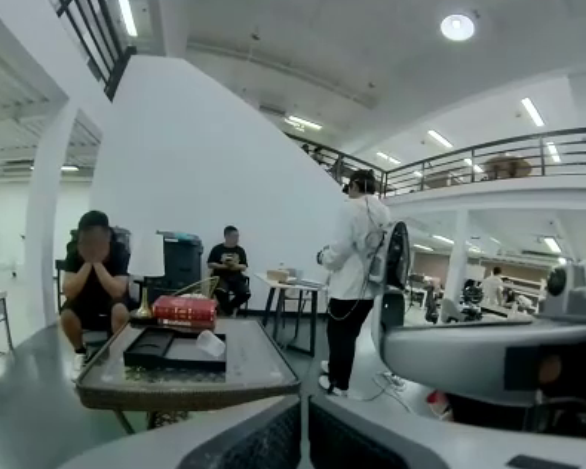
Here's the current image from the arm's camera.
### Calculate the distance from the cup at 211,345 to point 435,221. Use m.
5.19 m

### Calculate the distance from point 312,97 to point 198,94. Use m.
3.48 m

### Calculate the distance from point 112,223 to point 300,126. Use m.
4.91 m

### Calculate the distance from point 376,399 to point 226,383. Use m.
1.49 m

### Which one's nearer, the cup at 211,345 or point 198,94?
the cup at 211,345

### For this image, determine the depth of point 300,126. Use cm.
586 cm

